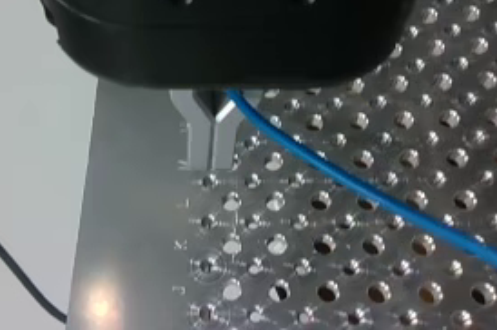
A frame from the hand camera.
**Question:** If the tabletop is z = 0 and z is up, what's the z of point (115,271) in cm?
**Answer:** ~0.0cm

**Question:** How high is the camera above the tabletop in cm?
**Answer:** ~24.5cm

